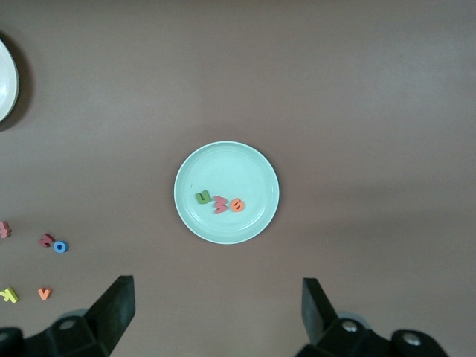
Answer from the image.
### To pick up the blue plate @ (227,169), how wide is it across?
roughly 198 mm

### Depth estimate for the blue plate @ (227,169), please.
556 mm from the camera.

